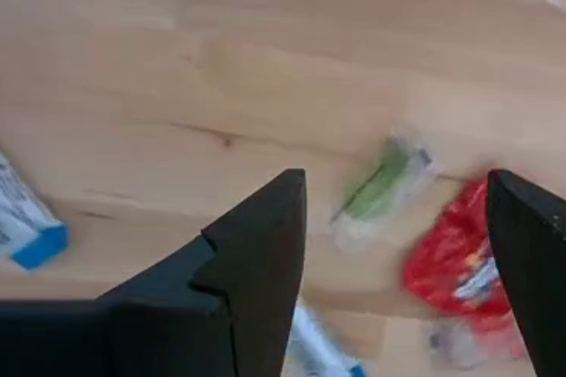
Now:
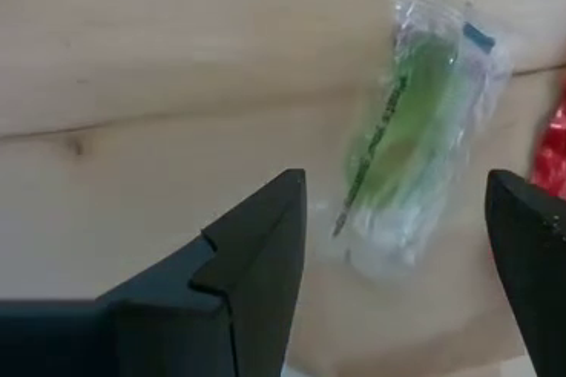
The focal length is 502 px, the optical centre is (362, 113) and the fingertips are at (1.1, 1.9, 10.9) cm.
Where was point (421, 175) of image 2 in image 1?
[377, 210]
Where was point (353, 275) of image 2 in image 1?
[331, 244]
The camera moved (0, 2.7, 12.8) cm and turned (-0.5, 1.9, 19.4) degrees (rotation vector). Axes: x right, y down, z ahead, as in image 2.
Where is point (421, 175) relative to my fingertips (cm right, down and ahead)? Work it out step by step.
Match in image 1: (377, 210)
Lens distortion: small
Corrected for the turn = (377, 210) rotated by (0.5, -1.9, -19.4) degrees = (391, 198)
Disparity in x = 391 - 421 = -30 px
Pixels from centre = 391 - 362 = 29 px
Depth = (focal length * move right - pixels from centre * move ahead) / disparity = (502 * 0 - 29 * 12.8) / (-30) = (0 - 371.2) / (-30) = -371.2 / (-30) = 12.4 cm
Right of the camera = (x - centre x) * depth / focal length = (421 - 362) * 12.4 / 502 = 1.5 cm
Down from the camera = (y - centre y) * depth / focal length = (175 - 113) * 12.4 / 502 = 1.5 cm
Offset = (right, down, depth) - fingertips = (1.5, 1.5, 12.4) - (1.1, 1.9, 10.9) = (0.4, -0.4, 1.5) cm
Would the fingertips close on that exact spot? maybe
